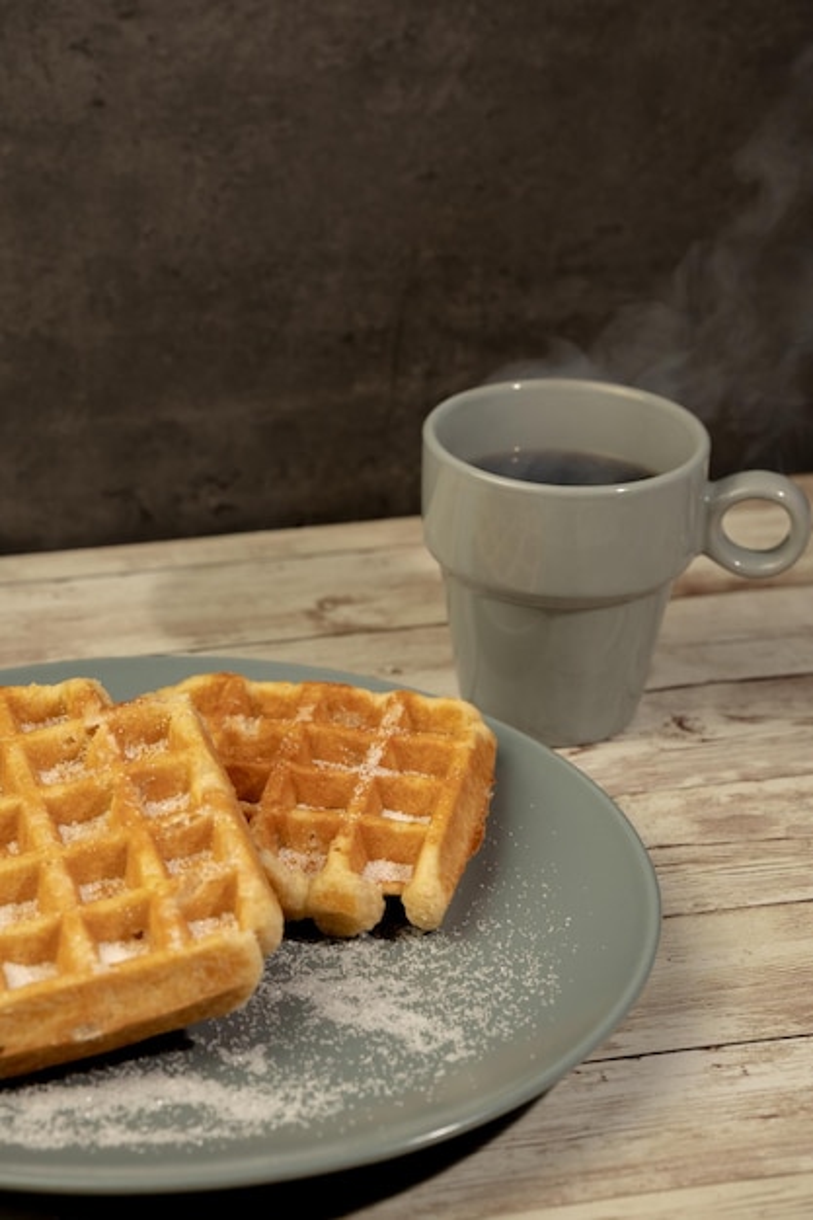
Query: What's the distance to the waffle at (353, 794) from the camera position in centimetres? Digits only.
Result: 70.8
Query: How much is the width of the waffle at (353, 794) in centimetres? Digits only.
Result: 9.8
